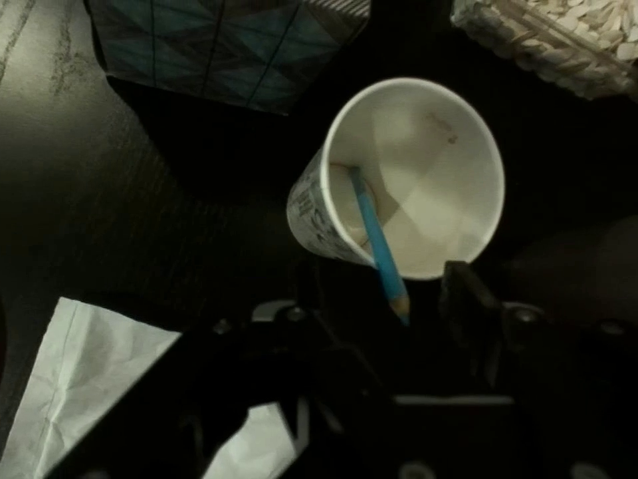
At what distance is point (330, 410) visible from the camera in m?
0.09

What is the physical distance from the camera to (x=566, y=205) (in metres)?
0.38

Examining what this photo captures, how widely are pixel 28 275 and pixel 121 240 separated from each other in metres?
0.05

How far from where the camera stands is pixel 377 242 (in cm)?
20.5

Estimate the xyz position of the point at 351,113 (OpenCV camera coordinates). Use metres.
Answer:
(0.014, -0.055, 0.214)

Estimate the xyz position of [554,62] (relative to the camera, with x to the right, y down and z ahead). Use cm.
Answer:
(16.6, -12.5, 35.6)

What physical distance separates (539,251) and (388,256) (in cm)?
19.2

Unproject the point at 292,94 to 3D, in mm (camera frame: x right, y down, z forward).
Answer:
(-15, -83, 278)

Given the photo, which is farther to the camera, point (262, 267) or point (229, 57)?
point (262, 267)

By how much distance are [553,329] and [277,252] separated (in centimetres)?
19.9

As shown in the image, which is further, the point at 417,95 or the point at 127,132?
the point at 127,132

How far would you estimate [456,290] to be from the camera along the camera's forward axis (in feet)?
0.53

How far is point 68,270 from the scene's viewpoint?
0.27 meters

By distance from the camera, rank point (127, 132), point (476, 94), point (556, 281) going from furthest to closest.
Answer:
1. point (476, 94)
2. point (556, 281)
3. point (127, 132)

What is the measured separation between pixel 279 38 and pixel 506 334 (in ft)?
0.52

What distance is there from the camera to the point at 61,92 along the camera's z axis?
27.1 centimetres

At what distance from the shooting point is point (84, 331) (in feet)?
0.81

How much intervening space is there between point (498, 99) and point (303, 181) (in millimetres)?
192

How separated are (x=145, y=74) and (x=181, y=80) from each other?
2.0cm

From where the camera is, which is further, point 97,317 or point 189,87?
point 189,87

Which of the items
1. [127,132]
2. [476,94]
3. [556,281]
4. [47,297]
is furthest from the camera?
[476,94]

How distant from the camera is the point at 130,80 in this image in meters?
0.28

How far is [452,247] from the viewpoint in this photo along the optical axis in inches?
9.30
